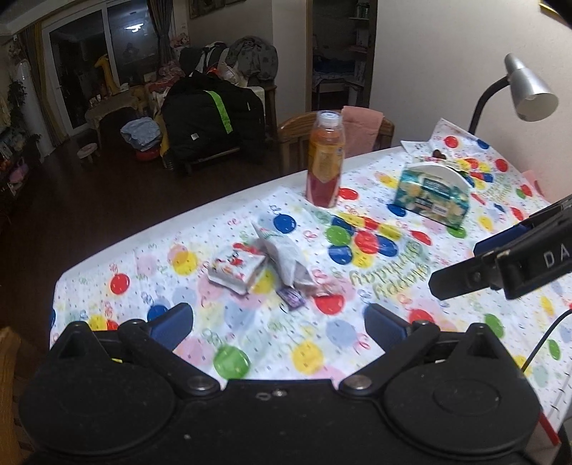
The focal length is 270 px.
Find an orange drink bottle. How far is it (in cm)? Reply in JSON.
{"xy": [325, 161], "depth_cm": 45.7}
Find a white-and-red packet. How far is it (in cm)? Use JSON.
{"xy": [237, 268], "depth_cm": 39.2}
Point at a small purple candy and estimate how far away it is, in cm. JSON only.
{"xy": [293, 298], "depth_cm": 38.3}
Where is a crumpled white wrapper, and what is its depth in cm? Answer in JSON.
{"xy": [286, 258], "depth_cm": 37.1}
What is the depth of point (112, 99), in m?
2.715
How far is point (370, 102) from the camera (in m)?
1.165
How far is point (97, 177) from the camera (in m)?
2.108
